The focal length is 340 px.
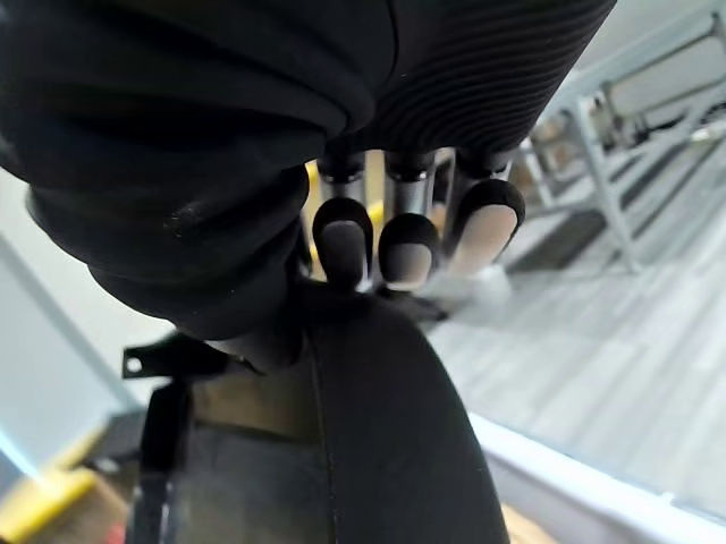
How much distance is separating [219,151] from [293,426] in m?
0.086

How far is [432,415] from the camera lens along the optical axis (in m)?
0.098

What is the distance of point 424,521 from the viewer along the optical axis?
3.39 inches

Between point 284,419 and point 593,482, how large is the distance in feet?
0.501

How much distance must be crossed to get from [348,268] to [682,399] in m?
0.932

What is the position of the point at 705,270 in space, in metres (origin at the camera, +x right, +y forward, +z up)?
(0.985, 0.948, 0.044)

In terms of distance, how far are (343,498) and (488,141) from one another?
0.097m

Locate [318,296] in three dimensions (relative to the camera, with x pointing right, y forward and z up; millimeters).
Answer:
(-11, 106, -3)

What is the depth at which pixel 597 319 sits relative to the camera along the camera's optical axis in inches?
40.02

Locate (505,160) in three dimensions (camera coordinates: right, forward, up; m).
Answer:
(0.044, 0.099, 0.036)

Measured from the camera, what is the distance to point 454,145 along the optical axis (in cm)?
9.1

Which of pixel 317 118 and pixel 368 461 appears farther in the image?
pixel 368 461

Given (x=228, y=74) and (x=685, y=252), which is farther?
(x=685, y=252)

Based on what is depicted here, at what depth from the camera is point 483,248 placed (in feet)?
0.371

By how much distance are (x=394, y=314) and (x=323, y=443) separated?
0.043 metres

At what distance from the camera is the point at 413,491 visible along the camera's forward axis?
0.285 ft

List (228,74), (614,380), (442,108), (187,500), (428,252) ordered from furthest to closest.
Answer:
1. (614,380)
2. (187,500)
3. (428,252)
4. (442,108)
5. (228,74)

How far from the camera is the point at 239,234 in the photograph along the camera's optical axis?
6.3 cm

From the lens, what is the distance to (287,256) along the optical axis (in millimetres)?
86

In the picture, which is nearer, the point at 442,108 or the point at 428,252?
the point at 442,108

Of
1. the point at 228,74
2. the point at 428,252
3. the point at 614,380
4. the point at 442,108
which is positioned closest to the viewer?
the point at 228,74

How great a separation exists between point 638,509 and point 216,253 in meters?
0.193

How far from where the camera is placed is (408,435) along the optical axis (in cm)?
9.3
